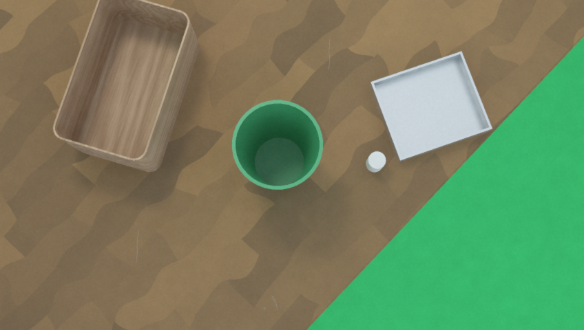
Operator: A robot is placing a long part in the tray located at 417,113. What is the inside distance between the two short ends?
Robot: ~9.0 cm
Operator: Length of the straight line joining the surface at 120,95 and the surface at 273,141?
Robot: ~15.8 cm
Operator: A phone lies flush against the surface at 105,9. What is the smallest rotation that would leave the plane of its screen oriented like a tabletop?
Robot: ~90 deg
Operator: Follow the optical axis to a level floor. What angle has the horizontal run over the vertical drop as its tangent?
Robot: ~9 deg
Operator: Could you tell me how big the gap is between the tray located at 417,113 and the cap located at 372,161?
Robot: ~1.4 cm
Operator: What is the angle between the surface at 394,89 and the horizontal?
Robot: ~0 deg
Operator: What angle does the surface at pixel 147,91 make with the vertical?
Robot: ~90 deg
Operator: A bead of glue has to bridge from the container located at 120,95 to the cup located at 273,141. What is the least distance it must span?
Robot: ~7.4 cm
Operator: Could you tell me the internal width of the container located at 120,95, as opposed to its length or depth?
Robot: ~8.3 cm
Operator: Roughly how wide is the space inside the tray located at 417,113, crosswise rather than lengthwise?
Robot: ~7.7 cm
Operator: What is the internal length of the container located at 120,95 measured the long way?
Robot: ~13.9 cm
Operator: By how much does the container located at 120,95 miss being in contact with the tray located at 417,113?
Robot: ~17.3 cm
